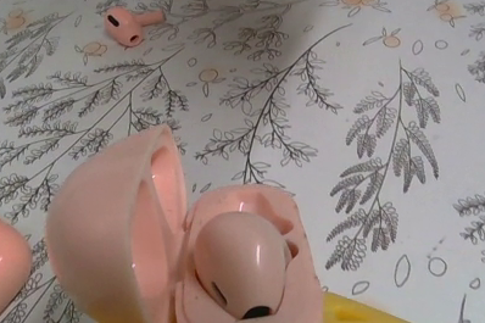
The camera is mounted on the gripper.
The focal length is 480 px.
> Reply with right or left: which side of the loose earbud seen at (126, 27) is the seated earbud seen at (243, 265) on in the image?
right
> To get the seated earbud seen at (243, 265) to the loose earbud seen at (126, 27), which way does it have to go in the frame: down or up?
up
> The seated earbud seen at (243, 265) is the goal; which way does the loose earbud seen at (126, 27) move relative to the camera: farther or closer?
closer
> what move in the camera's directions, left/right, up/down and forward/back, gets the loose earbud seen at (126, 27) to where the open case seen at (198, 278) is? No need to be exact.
5 cm right, 8 cm down and 17 cm back
